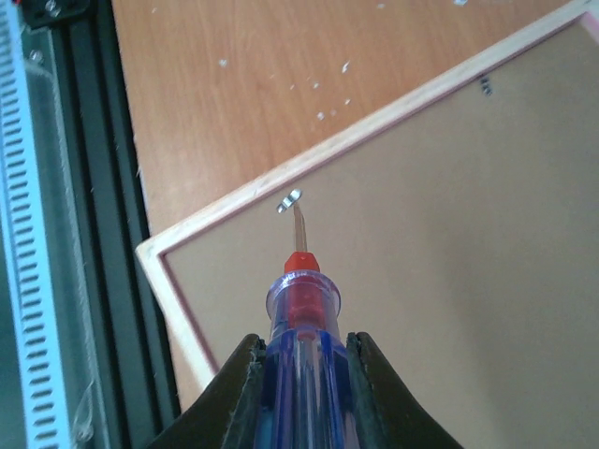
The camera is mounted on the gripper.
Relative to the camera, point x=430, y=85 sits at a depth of 12in.
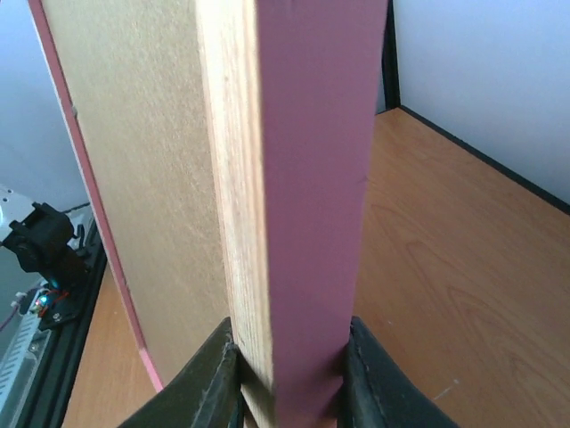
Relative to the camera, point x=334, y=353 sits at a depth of 3in.
